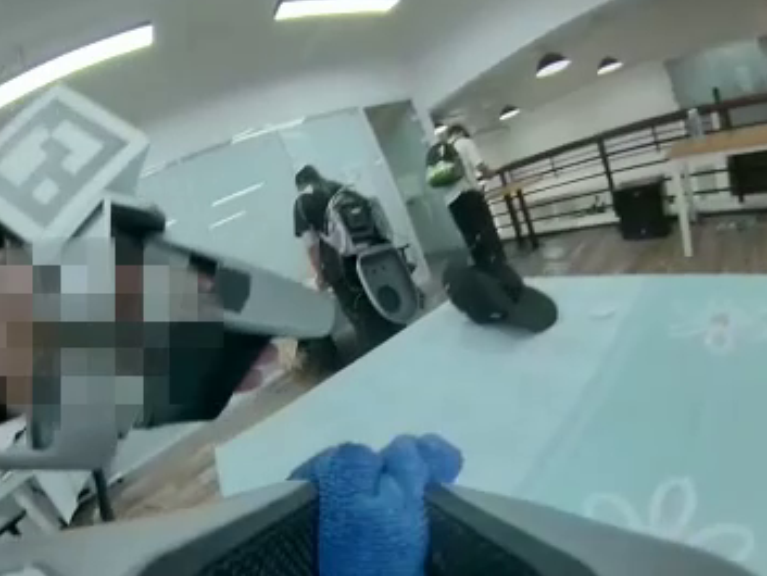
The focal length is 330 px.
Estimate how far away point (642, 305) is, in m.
0.441
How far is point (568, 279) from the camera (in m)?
0.639
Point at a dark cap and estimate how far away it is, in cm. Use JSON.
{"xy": [494, 296], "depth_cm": 53.2}
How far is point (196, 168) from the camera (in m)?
2.667
